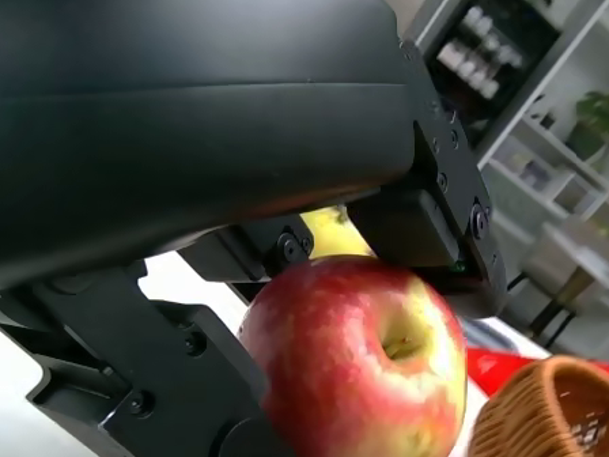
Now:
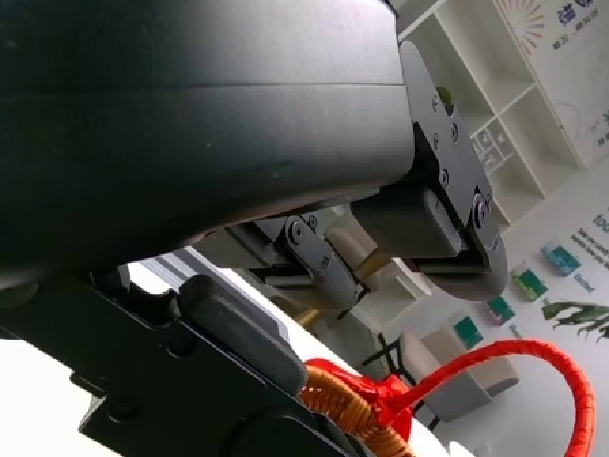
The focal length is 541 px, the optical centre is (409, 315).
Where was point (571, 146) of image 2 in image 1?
out of view
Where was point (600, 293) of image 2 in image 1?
out of view
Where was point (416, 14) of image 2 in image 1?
[581, 25]
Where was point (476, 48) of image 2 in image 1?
out of view
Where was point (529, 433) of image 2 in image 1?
out of view
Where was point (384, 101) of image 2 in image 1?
moved
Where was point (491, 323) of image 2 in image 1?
out of view
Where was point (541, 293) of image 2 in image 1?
out of view
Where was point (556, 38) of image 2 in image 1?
out of view
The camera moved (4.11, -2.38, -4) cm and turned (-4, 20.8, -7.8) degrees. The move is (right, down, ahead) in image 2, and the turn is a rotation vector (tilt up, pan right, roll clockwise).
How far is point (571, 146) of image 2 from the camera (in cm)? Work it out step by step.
Same point in image 1: out of view, so can't triangulate
Depth by eye ≈ 373.3 cm
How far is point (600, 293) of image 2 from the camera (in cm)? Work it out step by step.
Same point in image 1: out of view, so can't triangulate
Depth by eye ≈ 316.9 cm
